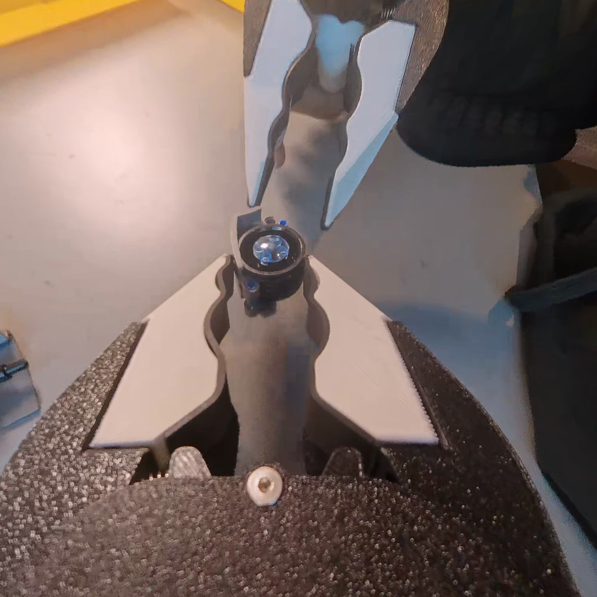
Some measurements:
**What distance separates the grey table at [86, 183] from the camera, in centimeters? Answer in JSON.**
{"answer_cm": 19.2}

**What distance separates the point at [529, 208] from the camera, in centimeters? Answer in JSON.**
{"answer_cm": 27.2}

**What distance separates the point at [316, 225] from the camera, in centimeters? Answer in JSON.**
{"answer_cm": 21.8}

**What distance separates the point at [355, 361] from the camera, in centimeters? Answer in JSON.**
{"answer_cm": 8.3}

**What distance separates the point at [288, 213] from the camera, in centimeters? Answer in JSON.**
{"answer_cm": 21.8}

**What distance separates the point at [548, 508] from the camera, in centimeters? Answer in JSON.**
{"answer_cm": 17.0}

